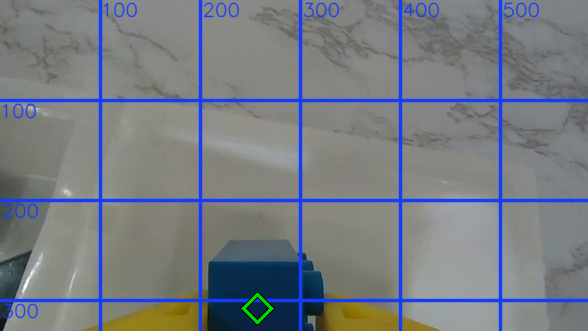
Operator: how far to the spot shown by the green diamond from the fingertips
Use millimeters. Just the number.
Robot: 16
